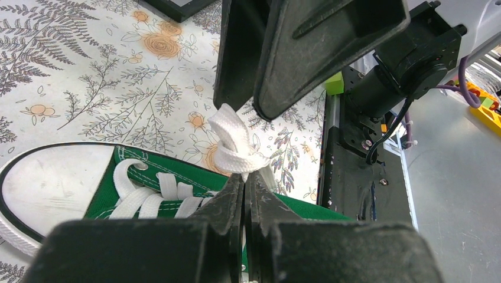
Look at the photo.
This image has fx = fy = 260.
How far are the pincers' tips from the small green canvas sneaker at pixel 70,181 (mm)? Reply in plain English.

108 mm in a straight line.

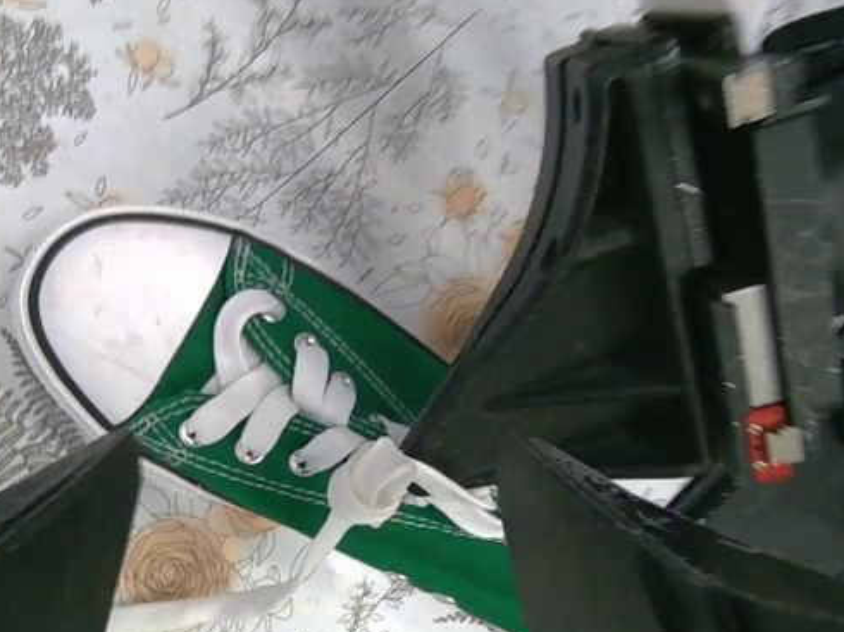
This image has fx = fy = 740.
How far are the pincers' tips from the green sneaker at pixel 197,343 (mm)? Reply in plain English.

96 mm in a straight line.

